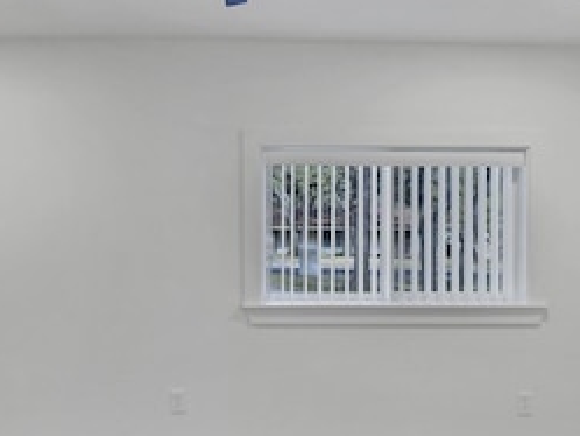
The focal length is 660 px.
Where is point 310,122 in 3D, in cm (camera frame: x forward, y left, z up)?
(361, -11, 52)

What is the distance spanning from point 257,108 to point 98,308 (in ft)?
4.52

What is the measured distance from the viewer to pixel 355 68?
143 inches

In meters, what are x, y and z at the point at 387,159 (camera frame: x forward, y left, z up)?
(3.63, -0.53, 0.31)

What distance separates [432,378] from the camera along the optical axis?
11.9 ft

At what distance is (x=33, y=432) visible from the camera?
137 inches

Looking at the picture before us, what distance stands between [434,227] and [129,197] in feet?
5.47

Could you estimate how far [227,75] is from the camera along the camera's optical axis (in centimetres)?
359

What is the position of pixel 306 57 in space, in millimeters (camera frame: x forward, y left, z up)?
(3617, -83, 871)

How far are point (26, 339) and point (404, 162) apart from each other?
225 centimetres

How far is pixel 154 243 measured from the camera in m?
3.55

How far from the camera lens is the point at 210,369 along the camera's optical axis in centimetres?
355

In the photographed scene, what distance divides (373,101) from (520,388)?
5.74 ft

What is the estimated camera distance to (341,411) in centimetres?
358

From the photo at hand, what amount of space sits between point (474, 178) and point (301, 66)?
1129 mm

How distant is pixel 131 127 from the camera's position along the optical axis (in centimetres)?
356

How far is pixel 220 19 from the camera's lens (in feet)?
10.6

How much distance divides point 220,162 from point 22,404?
168 cm
